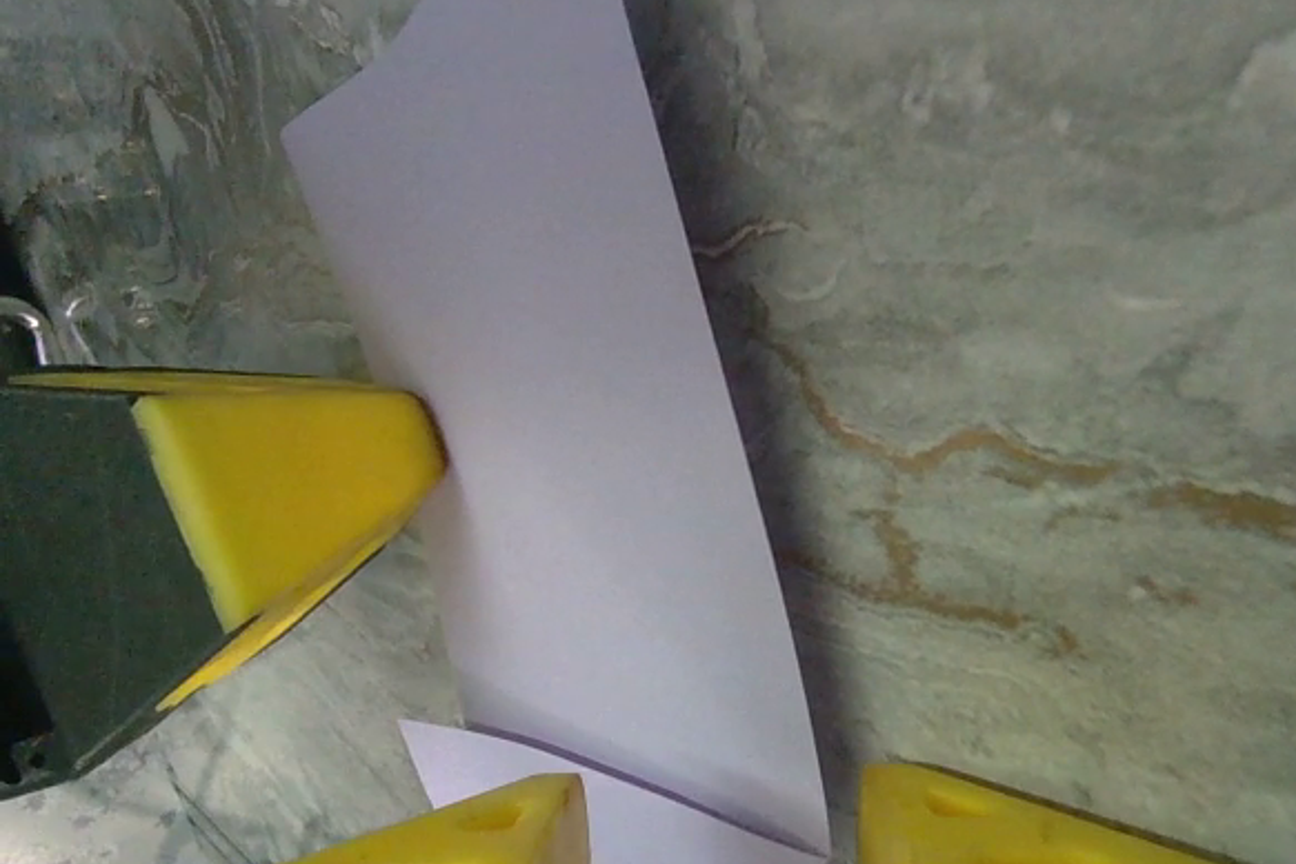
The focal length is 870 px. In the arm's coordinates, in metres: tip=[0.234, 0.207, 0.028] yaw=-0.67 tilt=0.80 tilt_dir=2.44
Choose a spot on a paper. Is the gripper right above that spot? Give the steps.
Paper: pixel (485, 185)
Where the gripper would land: (800, 751)
Gap right in the picture ~ -0.051 m
Gap up in the picture ~ 0.061 m
Picture right, in the arm's axes = (cos(yaw), sin(yaw)) = (cos(-0.67), sin(-0.67)) = (0.784, -0.621)
Picture up, in the arm's axes = (-sin(yaw), cos(yaw)) = (0.621, 0.784)
Move = gap right * picture right + gap up * picture up = -0.051 * (0.784, -0.621) + 0.061 * (0.621, 0.784) = (-0.002, 0.079) m
New position = tip + move = (0.234, 0.207) + (-0.002, 0.079) = (0.232, 0.286) m
Length of the move = sqrt((-0.002)**2 + 0.079**2) = 0.079 m
Lined up (within 0.02 m)? 0.079 >= 0.02, so no
